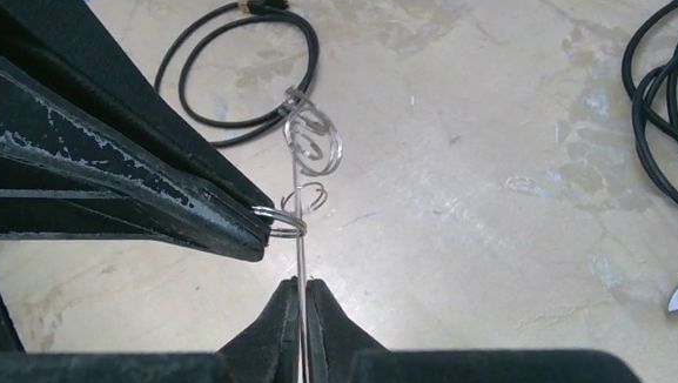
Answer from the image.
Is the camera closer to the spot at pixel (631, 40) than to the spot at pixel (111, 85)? No.
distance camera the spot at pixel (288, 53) 48.9 cm.
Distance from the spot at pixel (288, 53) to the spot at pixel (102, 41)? 40.5 cm.
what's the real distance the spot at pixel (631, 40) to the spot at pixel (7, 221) 43.2 cm.
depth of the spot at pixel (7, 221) 12.2 cm.
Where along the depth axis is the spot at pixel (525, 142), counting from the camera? 39.2 cm.
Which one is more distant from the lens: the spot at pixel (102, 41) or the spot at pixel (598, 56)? The spot at pixel (598, 56).
